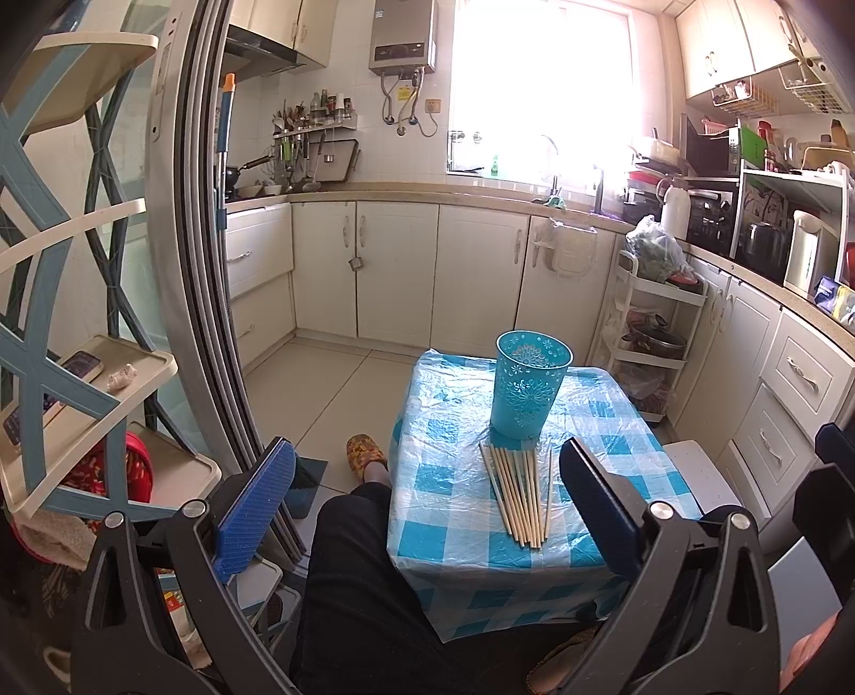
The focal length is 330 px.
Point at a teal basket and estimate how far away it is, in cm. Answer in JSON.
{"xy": [518, 377], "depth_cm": 48.2}
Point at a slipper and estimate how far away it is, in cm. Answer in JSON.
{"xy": [363, 452], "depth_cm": 91.7}
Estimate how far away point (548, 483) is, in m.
0.45
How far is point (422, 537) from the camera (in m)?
0.36
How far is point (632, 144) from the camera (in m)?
1.33
